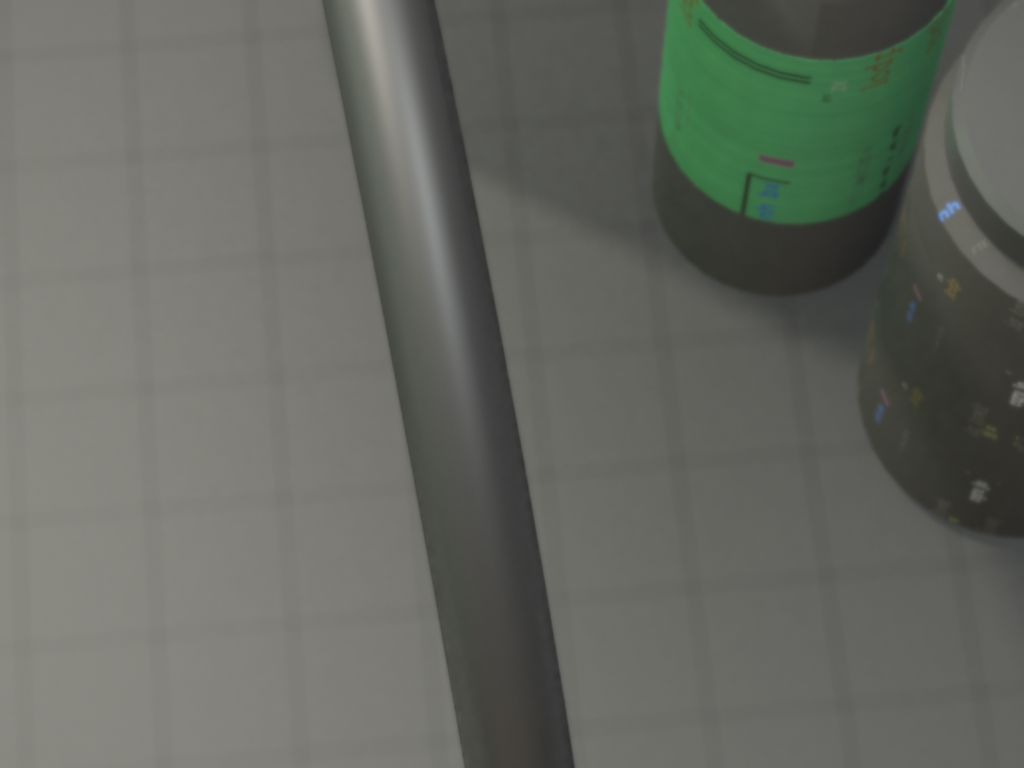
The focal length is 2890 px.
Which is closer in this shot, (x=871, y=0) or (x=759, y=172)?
(x=871, y=0)

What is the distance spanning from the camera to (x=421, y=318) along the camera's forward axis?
364mm

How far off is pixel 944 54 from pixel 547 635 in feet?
1.231

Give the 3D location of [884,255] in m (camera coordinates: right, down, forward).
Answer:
(0.089, -0.031, 0.695)

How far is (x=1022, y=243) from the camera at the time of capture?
54.1 cm

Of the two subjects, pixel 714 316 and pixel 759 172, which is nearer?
pixel 759 172

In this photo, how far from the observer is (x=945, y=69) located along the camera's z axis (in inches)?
28.12

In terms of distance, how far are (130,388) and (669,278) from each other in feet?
0.428

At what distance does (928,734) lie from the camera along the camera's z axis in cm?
64.9

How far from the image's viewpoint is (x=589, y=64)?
28.14 inches

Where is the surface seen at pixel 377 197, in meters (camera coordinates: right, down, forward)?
(-0.017, -0.024, 0.366)

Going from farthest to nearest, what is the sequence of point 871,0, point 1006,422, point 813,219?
1. point 813,219
2. point 1006,422
3. point 871,0

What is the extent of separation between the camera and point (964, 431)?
617mm

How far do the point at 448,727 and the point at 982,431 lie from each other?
0.451 feet

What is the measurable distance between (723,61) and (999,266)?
0.081m

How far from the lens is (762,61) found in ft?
1.937

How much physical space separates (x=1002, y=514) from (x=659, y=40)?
0.152 meters

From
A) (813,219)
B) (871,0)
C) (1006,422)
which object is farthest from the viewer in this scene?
(813,219)

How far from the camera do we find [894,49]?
1.925 feet

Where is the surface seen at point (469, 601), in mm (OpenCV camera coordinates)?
(-5, 28, 368)

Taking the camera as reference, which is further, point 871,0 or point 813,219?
point 813,219

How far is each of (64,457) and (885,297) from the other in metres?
0.195

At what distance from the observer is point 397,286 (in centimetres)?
36.5
